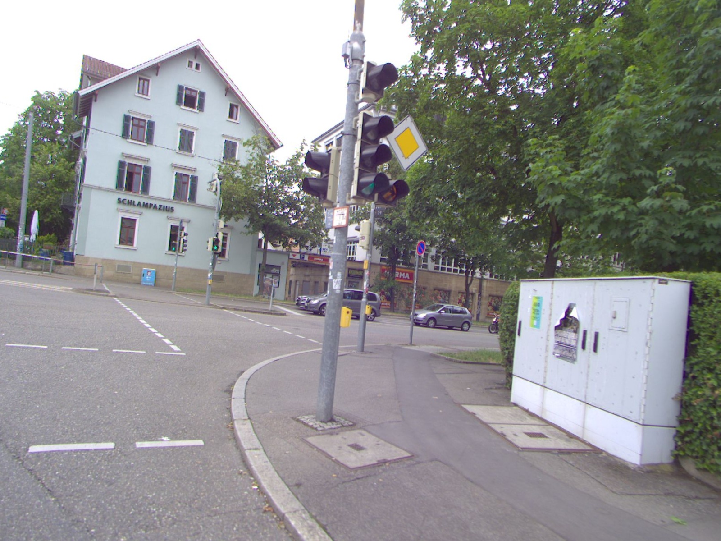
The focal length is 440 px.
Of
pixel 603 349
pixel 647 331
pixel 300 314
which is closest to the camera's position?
pixel 647 331

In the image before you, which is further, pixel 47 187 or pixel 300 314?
pixel 47 187

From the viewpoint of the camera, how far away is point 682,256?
210 inches

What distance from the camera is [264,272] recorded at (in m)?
29.7

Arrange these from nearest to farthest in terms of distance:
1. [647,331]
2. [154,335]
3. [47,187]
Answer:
[647,331] → [154,335] → [47,187]

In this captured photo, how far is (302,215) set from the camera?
32.0m

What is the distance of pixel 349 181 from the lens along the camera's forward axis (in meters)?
4.57

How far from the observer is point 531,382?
5921 mm

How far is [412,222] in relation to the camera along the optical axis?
1686 centimetres

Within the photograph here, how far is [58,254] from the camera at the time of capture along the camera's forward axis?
1093 inches

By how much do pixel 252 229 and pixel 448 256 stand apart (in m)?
15.7

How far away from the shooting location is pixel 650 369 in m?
4.12

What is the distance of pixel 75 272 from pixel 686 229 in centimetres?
3132

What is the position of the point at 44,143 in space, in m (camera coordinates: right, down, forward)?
(-33.54, -12.99, 46.50)

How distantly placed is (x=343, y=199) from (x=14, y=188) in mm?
51033

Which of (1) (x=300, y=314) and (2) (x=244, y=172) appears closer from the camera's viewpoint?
(1) (x=300, y=314)

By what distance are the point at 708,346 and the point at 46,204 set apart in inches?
1955

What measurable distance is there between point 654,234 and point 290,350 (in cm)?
716

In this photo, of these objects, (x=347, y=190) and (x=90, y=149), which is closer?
(x=347, y=190)

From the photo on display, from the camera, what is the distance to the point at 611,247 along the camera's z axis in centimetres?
710

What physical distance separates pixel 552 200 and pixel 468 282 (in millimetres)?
37845

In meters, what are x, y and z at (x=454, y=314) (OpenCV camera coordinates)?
(5.57, 2.53, 26.55)

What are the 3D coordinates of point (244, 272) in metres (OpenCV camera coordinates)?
(-8.72, 0.12, 33.03)
